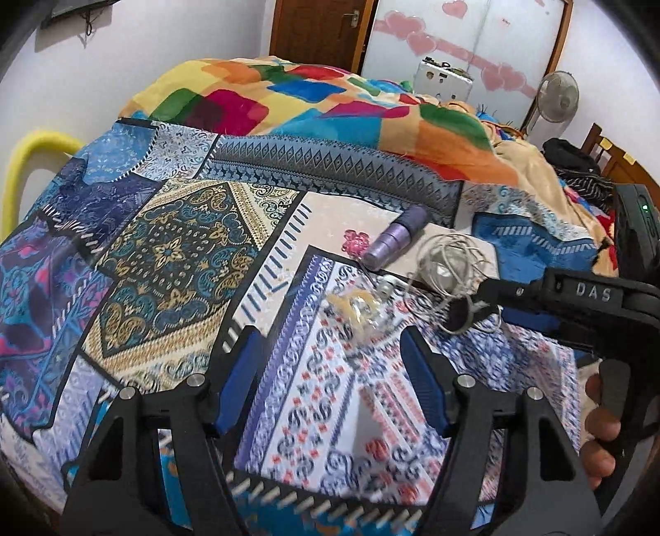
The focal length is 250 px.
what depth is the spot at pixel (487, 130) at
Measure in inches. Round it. 28 in
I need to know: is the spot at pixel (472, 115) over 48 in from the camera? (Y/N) N
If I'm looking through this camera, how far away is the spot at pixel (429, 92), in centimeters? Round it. 121 cm
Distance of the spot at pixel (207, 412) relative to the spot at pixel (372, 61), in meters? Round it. 2.02 m
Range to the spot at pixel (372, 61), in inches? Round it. 54 in
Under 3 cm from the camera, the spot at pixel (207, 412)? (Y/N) N
